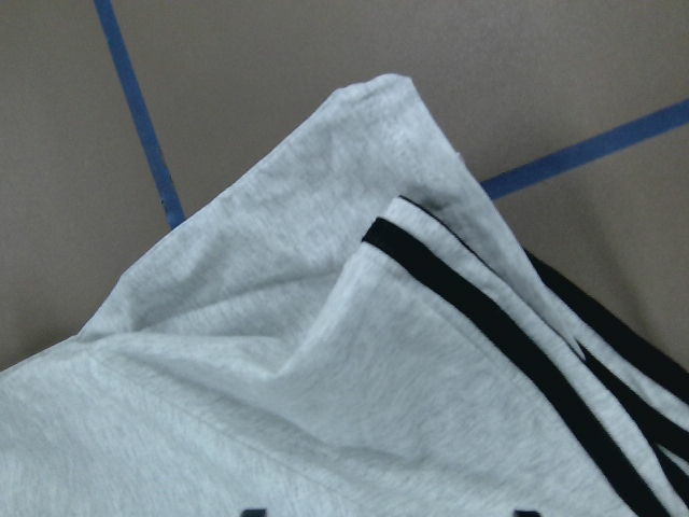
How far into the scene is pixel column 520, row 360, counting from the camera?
8.7 inches or so.
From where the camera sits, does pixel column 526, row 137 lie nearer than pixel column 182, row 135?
yes
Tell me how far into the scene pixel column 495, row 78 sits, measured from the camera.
It's 8.8 inches away.
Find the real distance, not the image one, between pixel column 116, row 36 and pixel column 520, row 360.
Roughly 10.8 inches in a straight line.
